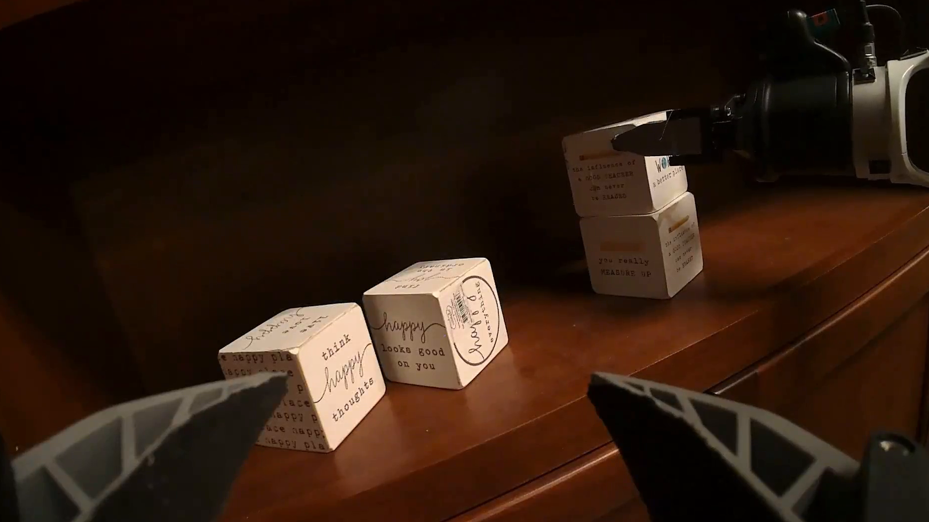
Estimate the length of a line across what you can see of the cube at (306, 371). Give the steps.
Physical size ≈ 10.4 cm
Edges: (278, 314), (342, 441)
Size in pixels = √((342 - 278)² + (441 - 314)²) = 142 px
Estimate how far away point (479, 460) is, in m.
0.277
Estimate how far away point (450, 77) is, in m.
0.543
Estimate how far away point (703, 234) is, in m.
0.526
